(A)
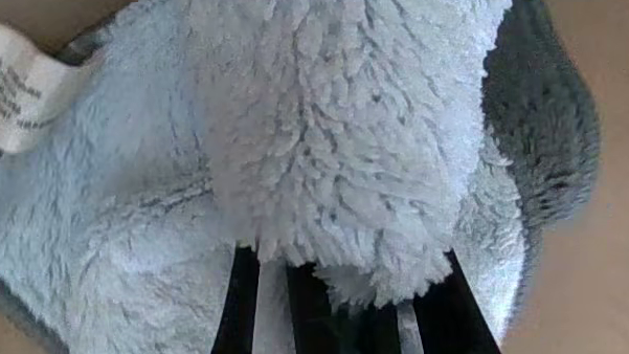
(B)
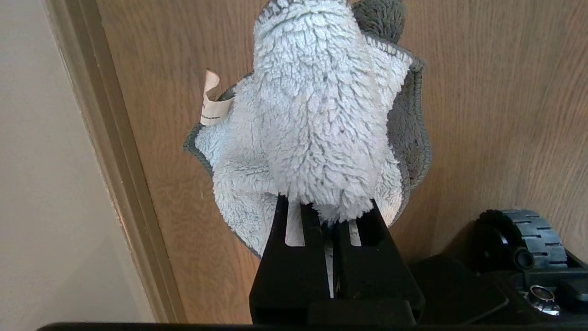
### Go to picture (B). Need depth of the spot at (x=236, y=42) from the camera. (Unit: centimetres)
Maybe 39.6 cm.

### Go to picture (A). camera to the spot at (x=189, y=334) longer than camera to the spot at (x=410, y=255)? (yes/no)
Yes

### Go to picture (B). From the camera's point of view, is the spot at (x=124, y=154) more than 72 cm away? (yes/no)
No

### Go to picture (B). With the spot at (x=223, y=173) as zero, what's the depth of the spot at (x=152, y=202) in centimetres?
by 35.5 cm

